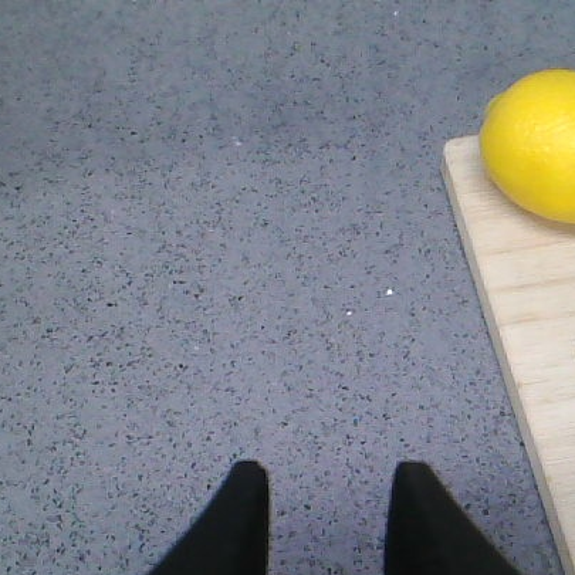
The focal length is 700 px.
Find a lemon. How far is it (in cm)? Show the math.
Pixel: (571, 148)
Opposite edges: (571, 70), (571, 223)
Span in the image = 223 − 70 = 153 px
Actual span ≈ 6.9 cm
Depth = focal length × actual span / span in the image = 700 × 6.9 / 153 = 31.6 cm
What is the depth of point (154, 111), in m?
0.43
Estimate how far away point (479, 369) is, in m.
0.34
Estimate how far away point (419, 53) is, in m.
0.45
